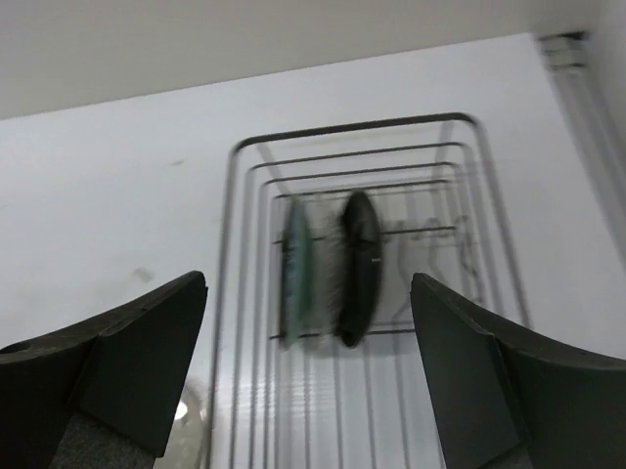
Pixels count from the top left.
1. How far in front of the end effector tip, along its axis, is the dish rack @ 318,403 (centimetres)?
3.6 cm
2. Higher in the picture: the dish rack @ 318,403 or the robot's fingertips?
the robot's fingertips
